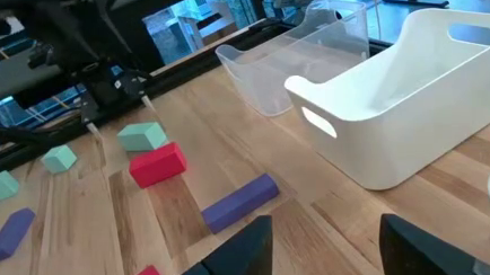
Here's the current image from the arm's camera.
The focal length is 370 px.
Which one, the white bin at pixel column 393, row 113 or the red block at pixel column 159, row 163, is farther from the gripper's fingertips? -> red block
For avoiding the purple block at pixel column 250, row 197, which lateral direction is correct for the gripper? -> right
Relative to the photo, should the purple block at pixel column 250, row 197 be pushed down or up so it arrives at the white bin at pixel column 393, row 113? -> up
